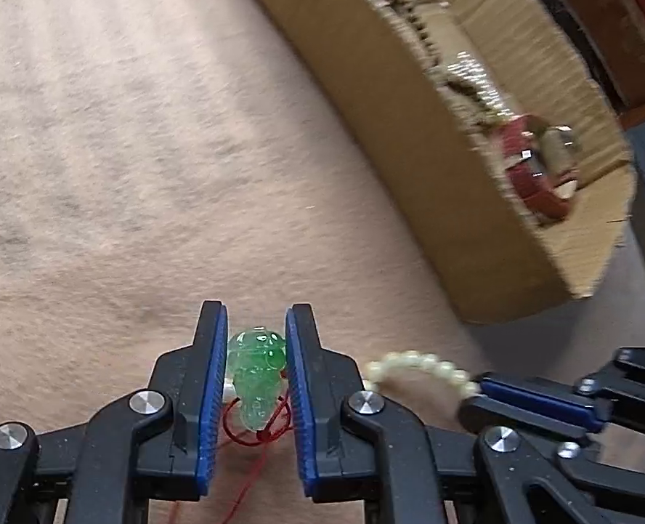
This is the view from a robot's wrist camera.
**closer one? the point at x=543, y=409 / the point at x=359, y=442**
point at x=359, y=442

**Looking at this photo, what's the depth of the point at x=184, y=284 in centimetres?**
14.7

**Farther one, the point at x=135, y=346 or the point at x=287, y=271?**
point at x=287, y=271

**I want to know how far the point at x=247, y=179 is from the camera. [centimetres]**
16.9

